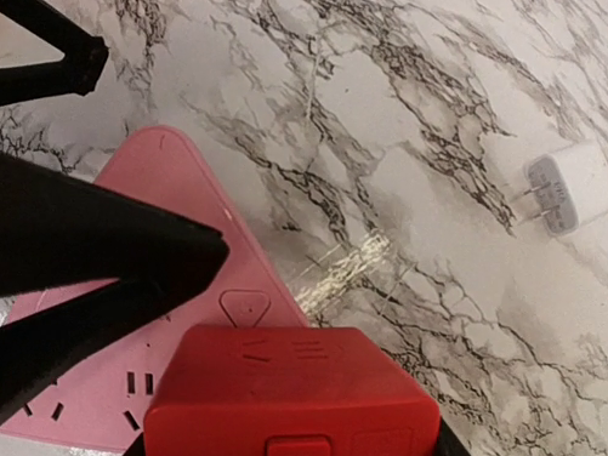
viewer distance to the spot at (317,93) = 19 centimetres
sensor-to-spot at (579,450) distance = 17 centimetres
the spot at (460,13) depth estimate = 21 centimetres
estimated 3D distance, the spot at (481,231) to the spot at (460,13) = 13 centimetres
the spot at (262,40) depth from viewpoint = 19 centimetres
